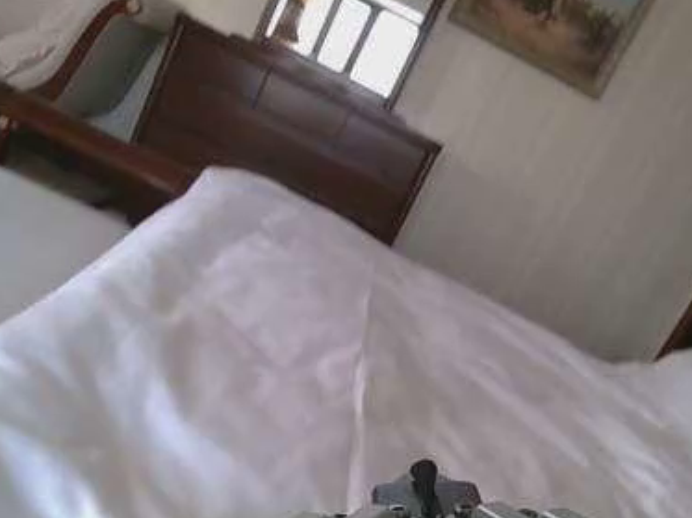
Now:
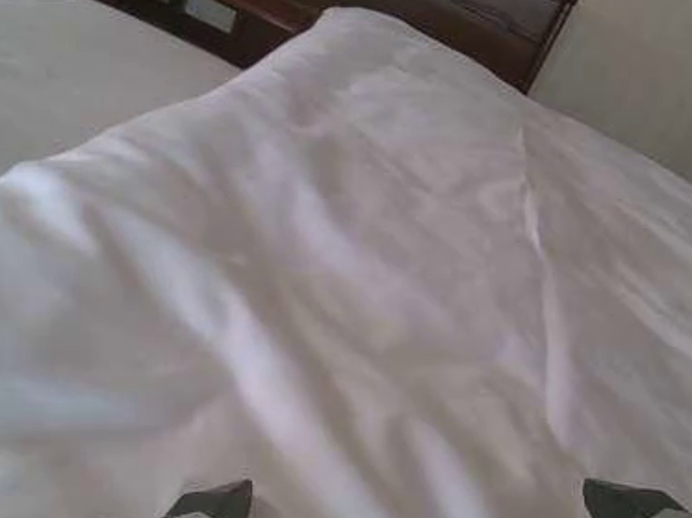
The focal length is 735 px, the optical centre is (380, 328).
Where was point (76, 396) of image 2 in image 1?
out of view
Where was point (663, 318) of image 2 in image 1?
[464, 469]
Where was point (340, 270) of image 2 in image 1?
[181, 455]
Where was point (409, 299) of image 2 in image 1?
[236, 477]
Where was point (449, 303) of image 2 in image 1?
[270, 478]
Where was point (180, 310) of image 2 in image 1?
[42, 510]
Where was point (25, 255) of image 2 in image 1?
out of view
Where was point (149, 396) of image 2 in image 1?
out of view
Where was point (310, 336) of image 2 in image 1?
out of view
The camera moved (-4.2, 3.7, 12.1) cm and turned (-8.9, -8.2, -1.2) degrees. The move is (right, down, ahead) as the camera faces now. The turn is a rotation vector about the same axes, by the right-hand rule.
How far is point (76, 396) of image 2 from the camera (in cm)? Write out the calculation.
In image 1: out of view, so can't triangulate
Depth ≈ 22.5 cm
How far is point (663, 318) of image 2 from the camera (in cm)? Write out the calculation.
In image 1: (464, 469)
Lens distortion: small
Corrected for the turn = (464, 469) rotated by (8.9, 8.2, 1.2) degrees = (569, 358)
Disparity in x = 569 − 663 = -94 px
Pixels from centre = 569 − 380 = 189 px
Depth = (focal length × move right − pixels from centre × move ahead) / disparity = (735 × (-4.2) − 189 × 12.1) / (-94) = (-3087 − 2286.9) / (-94) = -5373.9 / (-94) = 57.2 cm
